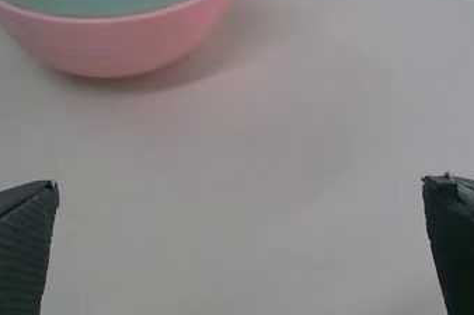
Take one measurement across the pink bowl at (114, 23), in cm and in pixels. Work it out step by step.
True size ≈ 10.4 cm
Edge pixels: (8, 31), (222, 15)
Apparent size = √((222 - 8)² + (31 - 15)²) = 215 px
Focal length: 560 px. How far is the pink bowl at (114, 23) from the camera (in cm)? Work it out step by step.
Distance = focal length · true size / apparent size = 560 · 10.4 / 215 = 27.1 cm
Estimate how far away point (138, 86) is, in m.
0.286
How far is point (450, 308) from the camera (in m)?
0.090
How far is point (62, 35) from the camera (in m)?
0.247
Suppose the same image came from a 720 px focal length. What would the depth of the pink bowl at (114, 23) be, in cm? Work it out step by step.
Distance = focal length · true size / apparent size = 720 · 10.4 / 215 = 34.8 cm
